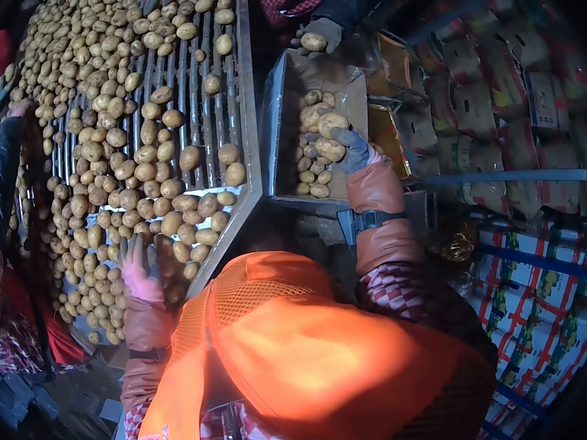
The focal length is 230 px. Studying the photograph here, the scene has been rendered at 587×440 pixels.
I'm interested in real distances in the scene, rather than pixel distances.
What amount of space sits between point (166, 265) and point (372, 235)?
17.73 inches

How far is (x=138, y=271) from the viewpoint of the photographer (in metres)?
0.354

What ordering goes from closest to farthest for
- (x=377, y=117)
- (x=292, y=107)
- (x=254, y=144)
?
(x=254, y=144), (x=292, y=107), (x=377, y=117)

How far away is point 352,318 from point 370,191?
25.3cm

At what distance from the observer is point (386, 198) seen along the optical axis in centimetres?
36.7

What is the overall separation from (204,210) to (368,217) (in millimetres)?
335

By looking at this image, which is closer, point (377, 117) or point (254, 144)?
point (254, 144)

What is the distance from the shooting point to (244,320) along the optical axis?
0.227 m

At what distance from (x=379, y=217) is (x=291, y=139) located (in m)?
0.403

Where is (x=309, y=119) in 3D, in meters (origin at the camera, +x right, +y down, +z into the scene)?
(0.033, -0.192, 0.404)

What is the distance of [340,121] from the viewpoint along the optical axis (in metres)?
0.356

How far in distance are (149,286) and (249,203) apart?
27.4cm

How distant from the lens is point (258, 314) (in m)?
0.230

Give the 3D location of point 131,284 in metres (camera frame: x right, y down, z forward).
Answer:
(-0.319, 0.132, 0.350)

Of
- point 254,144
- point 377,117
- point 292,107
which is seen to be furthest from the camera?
point 377,117

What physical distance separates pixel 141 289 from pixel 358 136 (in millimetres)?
500

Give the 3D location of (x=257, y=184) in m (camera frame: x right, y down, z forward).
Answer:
(-0.077, -0.076, 0.475)

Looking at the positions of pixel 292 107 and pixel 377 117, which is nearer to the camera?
pixel 292 107

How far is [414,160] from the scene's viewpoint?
4.374ft

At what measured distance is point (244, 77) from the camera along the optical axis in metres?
0.427

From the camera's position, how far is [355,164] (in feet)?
1.276

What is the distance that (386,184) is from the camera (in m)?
0.368
